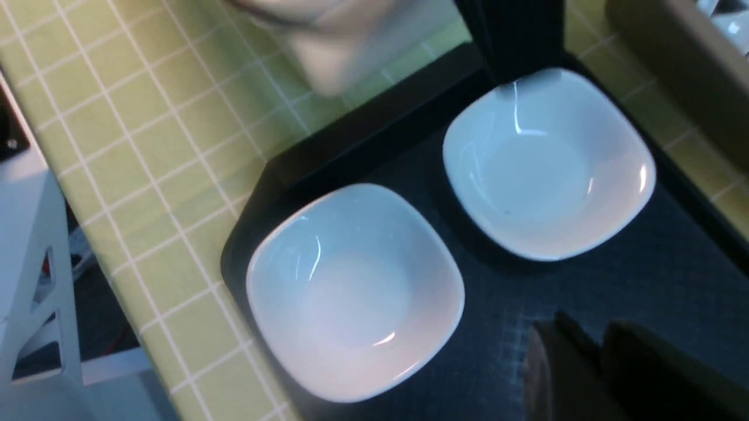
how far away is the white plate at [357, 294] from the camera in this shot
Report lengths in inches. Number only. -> 14
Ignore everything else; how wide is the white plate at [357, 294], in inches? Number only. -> 5
